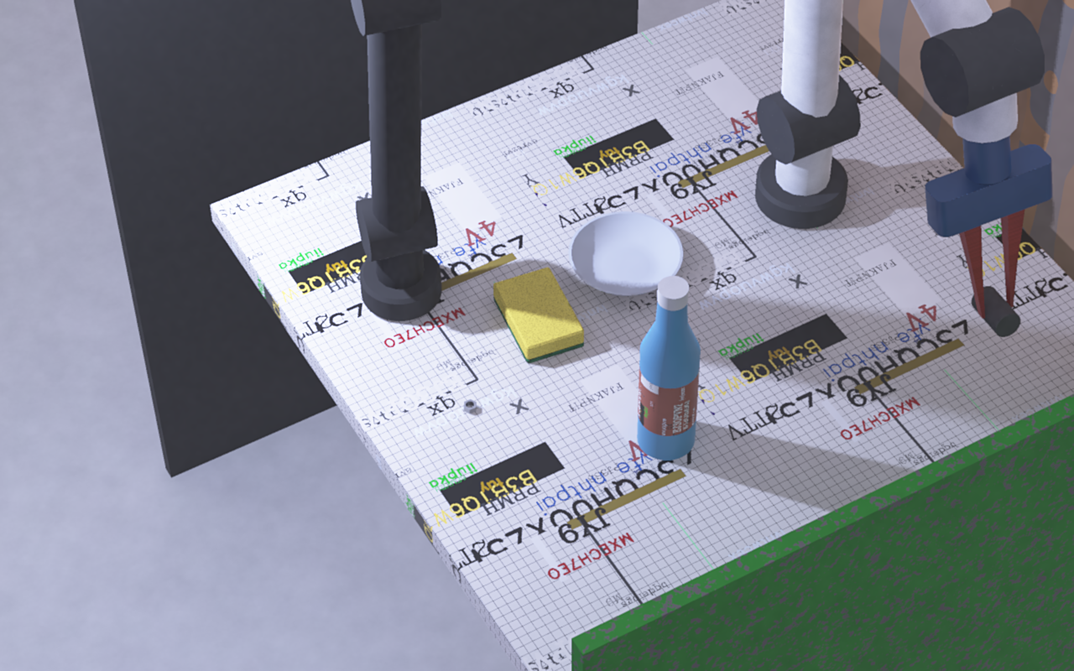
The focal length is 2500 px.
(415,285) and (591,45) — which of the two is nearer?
(415,285)

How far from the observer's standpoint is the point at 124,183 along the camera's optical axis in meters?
3.184

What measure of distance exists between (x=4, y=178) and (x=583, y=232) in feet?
5.255

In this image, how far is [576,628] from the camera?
2418mm

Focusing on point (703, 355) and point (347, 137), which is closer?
point (703, 355)

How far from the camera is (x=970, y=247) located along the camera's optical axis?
94.84 inches

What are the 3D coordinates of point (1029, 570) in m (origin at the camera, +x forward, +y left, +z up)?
(2.528, -0.499, -0.238)

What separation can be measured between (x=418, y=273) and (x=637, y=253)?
249 mm

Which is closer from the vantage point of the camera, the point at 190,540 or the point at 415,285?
the point at 415,285

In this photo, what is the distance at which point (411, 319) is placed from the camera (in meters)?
2.674

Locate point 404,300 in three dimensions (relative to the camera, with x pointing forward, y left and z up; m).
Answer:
(2.654, 0.140, 0.037)

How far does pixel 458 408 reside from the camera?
8.528 feet

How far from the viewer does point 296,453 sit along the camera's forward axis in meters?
3.664

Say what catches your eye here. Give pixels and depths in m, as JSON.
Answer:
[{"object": "sponge", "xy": [538, 314], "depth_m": 2.649}, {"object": "bowl", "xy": [625, 252], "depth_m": 2.737}]

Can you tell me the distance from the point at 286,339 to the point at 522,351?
977 mm

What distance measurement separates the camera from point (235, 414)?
3614 mm

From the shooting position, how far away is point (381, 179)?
251.8cm

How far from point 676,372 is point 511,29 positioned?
103.5cm
